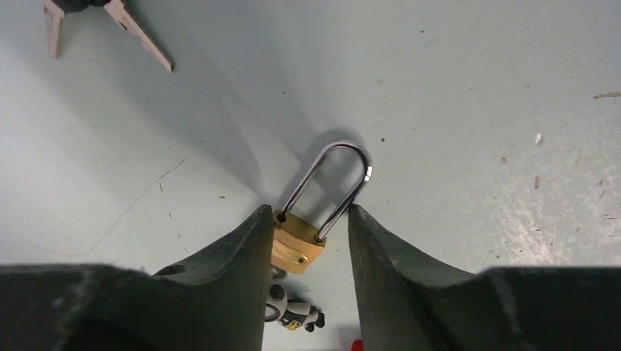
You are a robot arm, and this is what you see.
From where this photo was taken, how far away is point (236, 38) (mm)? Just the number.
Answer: 119
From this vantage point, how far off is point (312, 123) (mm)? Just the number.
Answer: 131
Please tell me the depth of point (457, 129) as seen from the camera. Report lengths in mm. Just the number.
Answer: 121
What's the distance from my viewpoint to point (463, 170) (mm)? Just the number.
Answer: 129
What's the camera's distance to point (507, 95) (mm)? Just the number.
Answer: 111
